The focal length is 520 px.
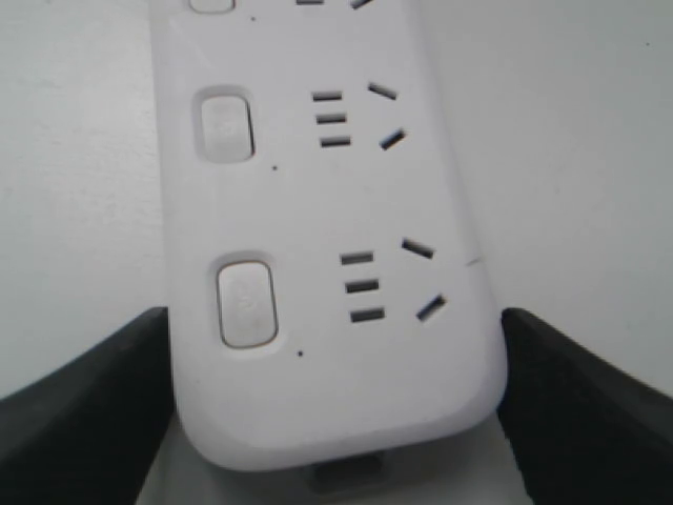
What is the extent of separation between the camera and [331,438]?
0.092m

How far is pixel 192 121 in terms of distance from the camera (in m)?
0.109

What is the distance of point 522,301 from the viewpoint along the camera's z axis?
0.143m

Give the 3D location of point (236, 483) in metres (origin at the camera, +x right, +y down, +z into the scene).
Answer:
(-0.023, 0.059, 0.121)

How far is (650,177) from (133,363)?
0.508ft

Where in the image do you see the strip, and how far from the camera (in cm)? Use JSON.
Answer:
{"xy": [327, 210], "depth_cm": 10.6}

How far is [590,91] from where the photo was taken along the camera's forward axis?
170mm

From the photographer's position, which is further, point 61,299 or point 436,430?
point 61,299

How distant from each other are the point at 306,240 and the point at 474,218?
6.6 cm

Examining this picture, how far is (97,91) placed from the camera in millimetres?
151

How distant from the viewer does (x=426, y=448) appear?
0.127m

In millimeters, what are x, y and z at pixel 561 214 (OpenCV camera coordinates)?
(67, -4, 154)

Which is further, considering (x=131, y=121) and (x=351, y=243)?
(x=131, y=121)

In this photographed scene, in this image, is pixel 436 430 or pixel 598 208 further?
pixel 598 208

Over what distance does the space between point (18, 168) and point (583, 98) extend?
16.9 cm

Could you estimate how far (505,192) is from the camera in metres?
0.154

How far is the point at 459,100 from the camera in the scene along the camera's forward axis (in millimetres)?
163
